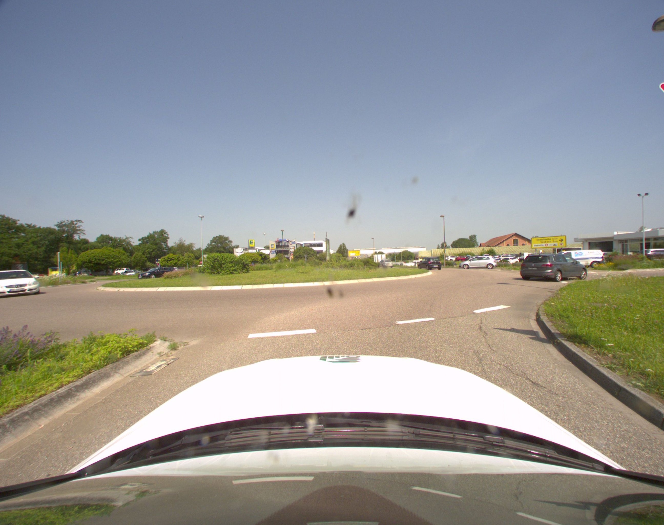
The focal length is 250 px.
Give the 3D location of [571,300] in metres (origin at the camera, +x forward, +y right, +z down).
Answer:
(6.79, 6.42, 1.07)

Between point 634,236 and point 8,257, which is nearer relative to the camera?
point 634,236

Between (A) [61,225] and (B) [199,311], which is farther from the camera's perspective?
(A) [61,225]

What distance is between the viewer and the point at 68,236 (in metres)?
68.6

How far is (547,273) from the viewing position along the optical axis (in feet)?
43.7

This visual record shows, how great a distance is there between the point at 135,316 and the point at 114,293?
7758 mm

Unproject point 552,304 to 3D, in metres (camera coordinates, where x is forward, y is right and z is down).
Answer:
(5.99, 5.22, 1.04)

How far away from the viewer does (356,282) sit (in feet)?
45.2

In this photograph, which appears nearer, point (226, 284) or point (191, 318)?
point (191, 318)

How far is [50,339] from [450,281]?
14704mm

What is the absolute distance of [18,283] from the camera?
47.9 ft

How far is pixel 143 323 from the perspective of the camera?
6.31m

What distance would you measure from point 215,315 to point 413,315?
17.6 ft

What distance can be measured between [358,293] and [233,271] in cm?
1361

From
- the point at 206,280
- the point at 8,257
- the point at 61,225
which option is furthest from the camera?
the point at 61,225

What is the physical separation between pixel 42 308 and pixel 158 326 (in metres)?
7.11

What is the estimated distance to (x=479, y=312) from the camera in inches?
258

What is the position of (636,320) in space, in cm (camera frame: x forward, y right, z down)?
(490, 591, 115)

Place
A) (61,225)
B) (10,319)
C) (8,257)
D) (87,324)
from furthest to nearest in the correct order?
1. (61,225)
2. (8,257)
3. (10,319)
4. (87,324)

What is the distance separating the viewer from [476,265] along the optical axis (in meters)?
30.0

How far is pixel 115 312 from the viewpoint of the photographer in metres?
7.76

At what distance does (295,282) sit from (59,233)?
92.3m

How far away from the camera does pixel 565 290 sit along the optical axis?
25.7 ft
